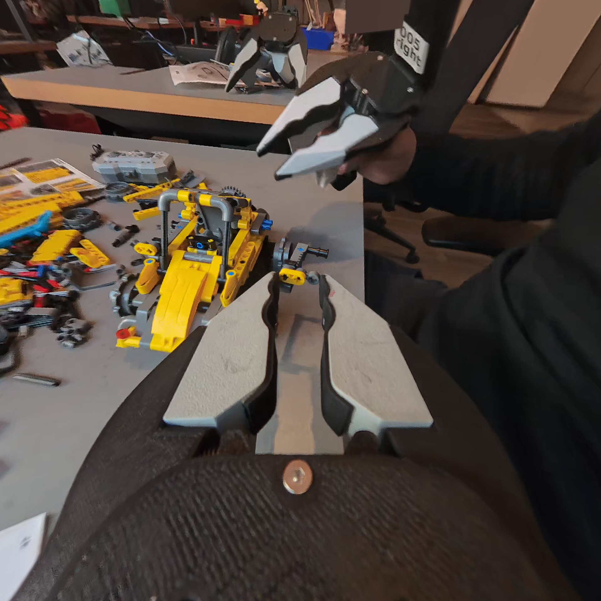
Can you tell how far the spot at 66,448 is from the camera? No need to be exact.

approximately 15 centimetres

Is the gap between the camera and the spot at 592,473 smaller than 7 centimetres?

no

How much is the distance from the spot at 66,448 to the spot at 302,127? No need to be exact.

approximately 30 centimetres

Which object, the spot at 264,107 or the spot at 102,388, has more distance to the camera?

the spot at 264,107

